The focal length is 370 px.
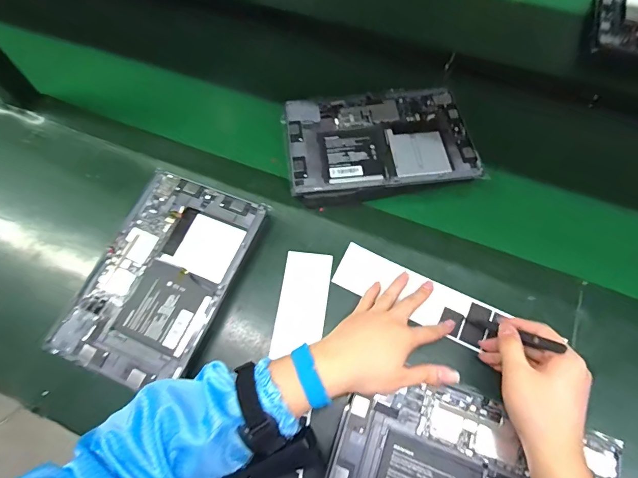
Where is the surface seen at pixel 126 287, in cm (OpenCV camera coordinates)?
(-23.5, 5.9, 44.5)

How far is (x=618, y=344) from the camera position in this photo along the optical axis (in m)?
0.429

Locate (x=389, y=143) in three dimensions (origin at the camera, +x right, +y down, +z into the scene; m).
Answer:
(0.098, -0.135, 0.525)

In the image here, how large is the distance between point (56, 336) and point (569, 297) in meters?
0.604

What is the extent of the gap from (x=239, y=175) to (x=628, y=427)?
21.98 inches

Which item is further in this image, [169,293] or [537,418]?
[169,293]

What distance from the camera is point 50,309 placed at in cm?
45.8

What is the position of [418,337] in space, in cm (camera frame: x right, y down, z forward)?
(10.3, 10.3, 39.0)

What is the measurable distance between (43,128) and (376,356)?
61.9 centimetres

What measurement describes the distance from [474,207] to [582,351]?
0.229 meters

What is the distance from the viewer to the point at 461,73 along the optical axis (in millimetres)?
798

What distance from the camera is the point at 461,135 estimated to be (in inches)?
20.97

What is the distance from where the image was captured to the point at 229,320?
0.452 metres

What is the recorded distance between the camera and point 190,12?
3.270ft

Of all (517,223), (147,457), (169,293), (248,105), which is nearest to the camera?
(147,457)

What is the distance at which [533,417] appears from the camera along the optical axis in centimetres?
33.1

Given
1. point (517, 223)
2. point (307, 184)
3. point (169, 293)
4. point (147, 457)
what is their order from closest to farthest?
1. point (147, 457)
2. point (169, 293)
3. point (307, 184)
4. point (517, 223)

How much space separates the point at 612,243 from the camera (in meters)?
0.511

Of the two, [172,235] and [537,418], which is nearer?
[537,418]

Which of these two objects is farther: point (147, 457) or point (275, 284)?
point (275, 284)

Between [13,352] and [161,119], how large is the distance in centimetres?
66.9

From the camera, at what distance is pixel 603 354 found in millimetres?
429

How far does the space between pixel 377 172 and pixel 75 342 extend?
42.4cm
